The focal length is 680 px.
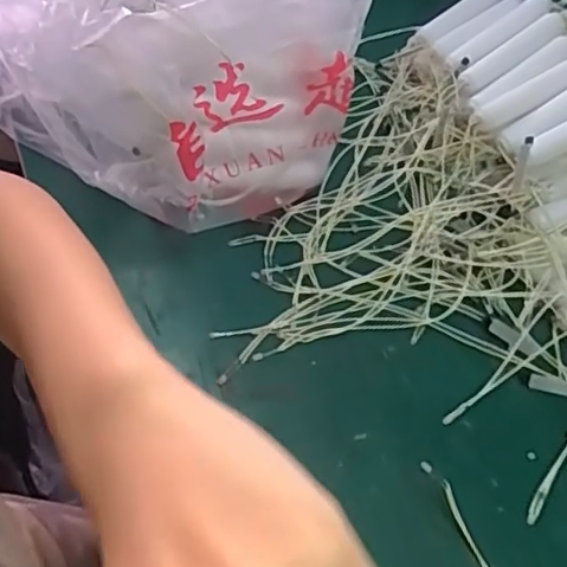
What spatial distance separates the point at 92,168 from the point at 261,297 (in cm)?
13.7

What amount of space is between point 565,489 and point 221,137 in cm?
28.1

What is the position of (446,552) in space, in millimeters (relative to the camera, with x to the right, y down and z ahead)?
(80, 132, 378)

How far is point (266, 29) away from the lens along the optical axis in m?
0.38

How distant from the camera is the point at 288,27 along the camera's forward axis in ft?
1.26

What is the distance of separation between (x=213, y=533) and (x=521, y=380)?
301mm

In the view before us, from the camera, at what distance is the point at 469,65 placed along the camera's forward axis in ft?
1.60

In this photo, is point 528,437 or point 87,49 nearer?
point 87,49

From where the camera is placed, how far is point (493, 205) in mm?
457

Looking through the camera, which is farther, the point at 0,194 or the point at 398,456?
the point at 398,456

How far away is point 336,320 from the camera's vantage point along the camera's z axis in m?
0.43

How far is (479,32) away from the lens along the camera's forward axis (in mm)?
503

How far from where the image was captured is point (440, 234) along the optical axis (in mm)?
455

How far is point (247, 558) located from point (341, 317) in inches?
10.83

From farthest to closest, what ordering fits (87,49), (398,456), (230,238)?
(230,238) → (398,456) → (87,49)

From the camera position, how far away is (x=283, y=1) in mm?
362

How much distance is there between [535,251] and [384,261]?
93mm

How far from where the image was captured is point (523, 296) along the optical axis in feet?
1.44

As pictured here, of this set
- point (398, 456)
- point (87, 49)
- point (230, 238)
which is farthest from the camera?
point (230, 238)

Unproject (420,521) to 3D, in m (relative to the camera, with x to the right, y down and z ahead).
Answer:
(0.069, 0.120, 0.384)

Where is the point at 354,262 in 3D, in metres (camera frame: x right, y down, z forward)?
(0.044, -0.015, 0.443)

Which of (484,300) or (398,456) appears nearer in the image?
(398,456)

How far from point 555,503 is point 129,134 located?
32.3cm
